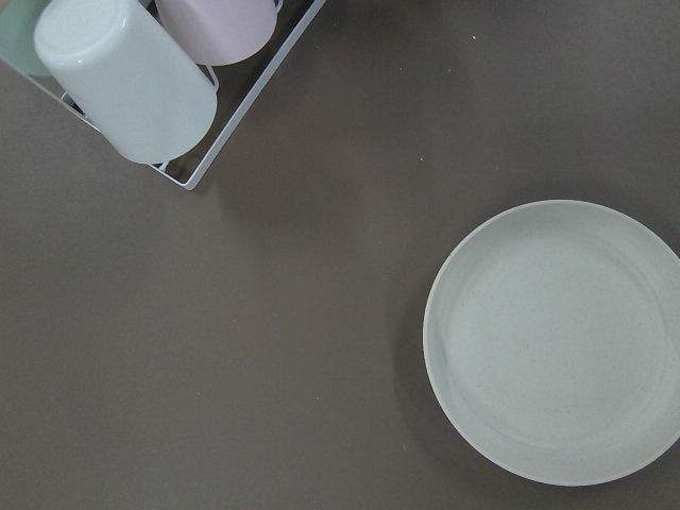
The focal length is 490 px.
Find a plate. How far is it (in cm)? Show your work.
Location: (554, 340)
Edge pixels: (550, 201), (550, 483)
Span in pixels = 483 - 201 = 282 px
True span ~ 20.1 cm
Depth = focal length * true span / span in pixels = 490 * 20.1 / 282 = 34.9 cm
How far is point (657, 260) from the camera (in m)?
0.363
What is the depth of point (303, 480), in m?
0.371
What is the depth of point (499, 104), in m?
0.398
